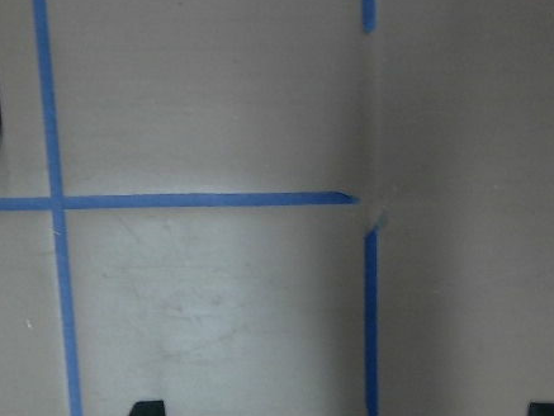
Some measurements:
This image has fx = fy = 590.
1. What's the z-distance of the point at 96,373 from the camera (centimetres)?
46 cm
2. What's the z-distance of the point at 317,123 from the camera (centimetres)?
44 cm
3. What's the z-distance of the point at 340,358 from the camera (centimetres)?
46 cm
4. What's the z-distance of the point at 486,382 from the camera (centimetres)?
46 cm
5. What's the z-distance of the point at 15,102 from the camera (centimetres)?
44 cm
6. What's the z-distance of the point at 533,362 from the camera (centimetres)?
46 cm
